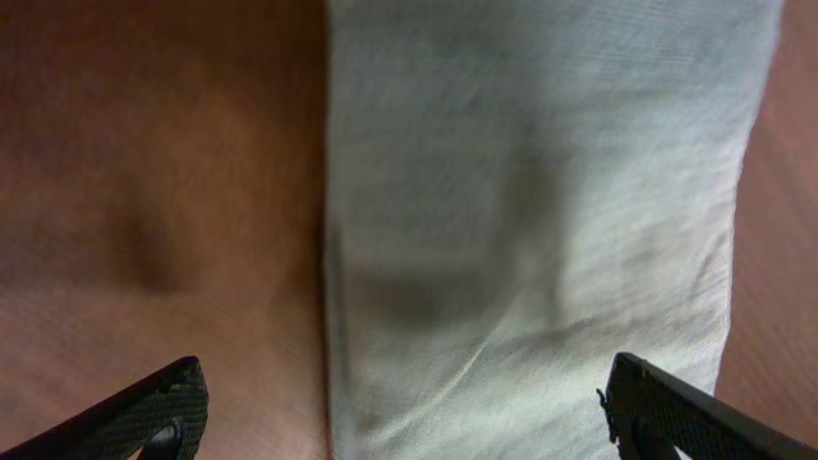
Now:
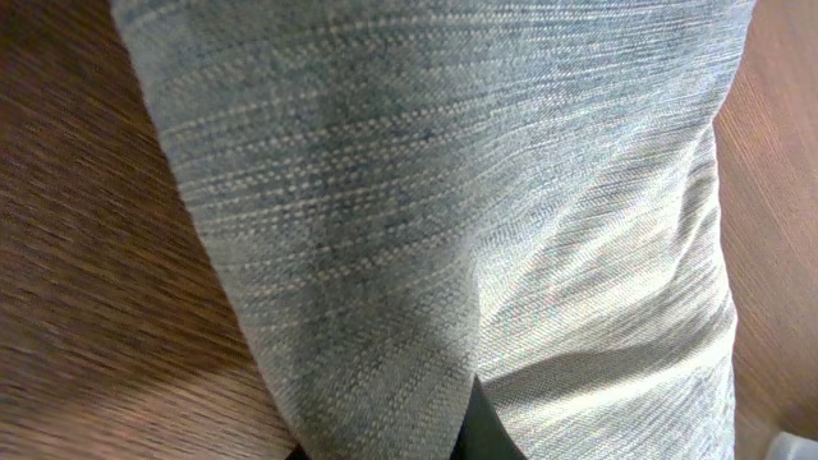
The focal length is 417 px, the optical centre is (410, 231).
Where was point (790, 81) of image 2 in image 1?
out of view
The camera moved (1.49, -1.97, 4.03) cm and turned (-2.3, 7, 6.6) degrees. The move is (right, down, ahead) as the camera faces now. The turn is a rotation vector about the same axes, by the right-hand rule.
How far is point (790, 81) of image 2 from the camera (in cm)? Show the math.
Match in image 1: out of view, so can't triangulate
Estimated depth ≈ 22.7 cm
